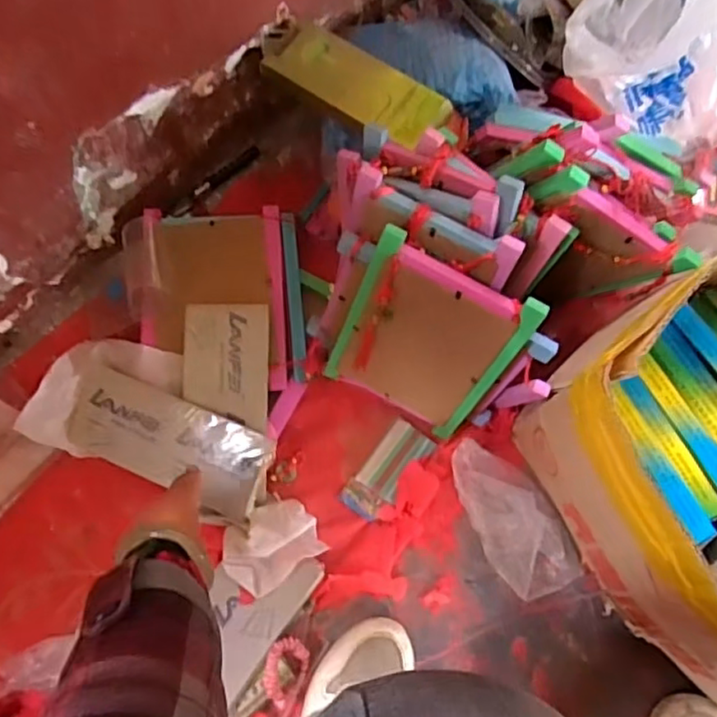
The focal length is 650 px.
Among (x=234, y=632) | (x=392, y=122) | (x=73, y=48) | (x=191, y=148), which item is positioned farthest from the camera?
(x=191, y=148)

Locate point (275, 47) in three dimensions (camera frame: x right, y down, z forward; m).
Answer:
(-0.090, -0.337, 0.700)

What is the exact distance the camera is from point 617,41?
2.552ft

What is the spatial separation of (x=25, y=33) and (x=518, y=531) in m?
0.626

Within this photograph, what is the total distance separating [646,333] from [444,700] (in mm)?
324

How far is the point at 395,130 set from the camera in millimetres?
675

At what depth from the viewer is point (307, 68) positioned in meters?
0.685

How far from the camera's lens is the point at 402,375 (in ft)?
2.210

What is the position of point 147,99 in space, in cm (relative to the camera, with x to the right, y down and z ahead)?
(-20.9, -25.6, 64.0)

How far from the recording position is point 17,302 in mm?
696

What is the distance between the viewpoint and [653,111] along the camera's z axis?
80.4 centimetres

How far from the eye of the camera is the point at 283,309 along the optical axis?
72.8 cm

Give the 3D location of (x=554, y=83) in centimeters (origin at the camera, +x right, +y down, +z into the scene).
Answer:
(24.4, -34.3, 80.6)

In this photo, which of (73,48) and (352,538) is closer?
(73,48)

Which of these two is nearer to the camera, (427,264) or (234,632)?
(427,264)

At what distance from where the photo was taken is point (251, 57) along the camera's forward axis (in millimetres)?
726

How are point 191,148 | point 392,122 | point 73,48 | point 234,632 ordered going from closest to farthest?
point 73,48, point 234,632, point 392,122, point 191,148

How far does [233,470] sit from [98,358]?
19.8 centimetres

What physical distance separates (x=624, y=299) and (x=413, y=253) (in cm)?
25.4

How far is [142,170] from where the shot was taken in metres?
0.704

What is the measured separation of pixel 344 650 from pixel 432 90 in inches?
22.54

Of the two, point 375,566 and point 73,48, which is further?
point 375,566

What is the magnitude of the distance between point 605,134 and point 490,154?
4.68 inches
